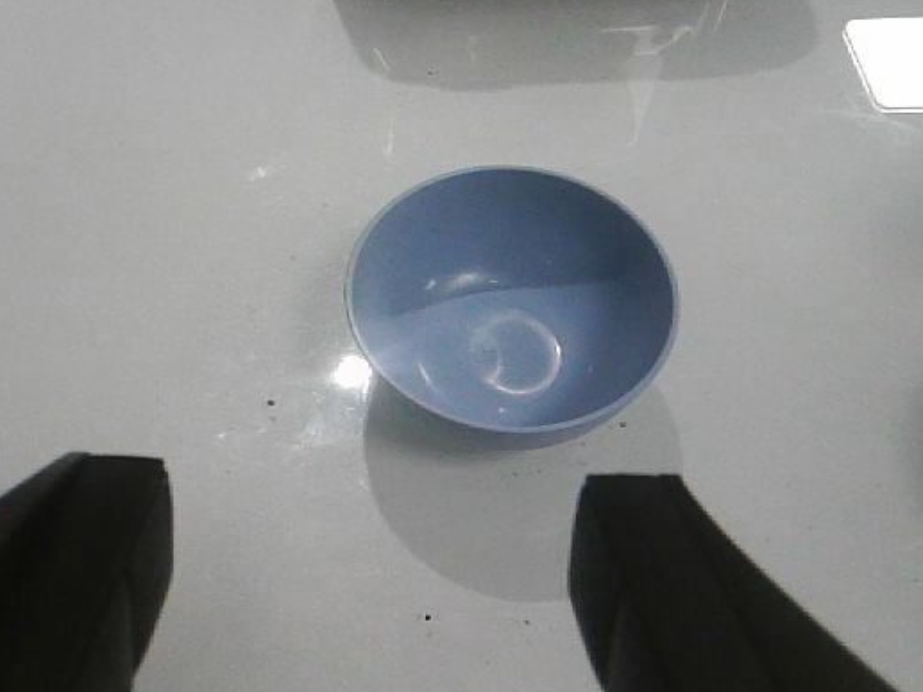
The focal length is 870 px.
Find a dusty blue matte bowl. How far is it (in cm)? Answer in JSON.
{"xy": [512, 299], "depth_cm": 41.6}
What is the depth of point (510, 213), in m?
0.408
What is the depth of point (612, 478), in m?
0.109
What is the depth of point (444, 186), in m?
0.395
